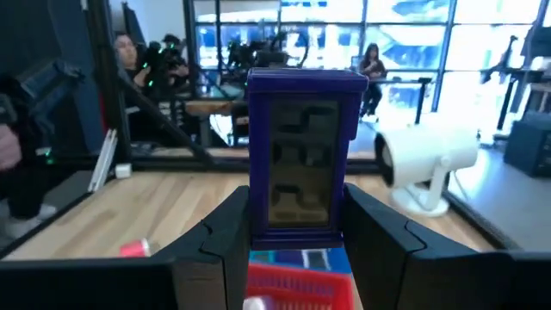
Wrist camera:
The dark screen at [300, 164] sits 8.8cm from the camera.
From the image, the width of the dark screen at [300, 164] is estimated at 2.0cm.
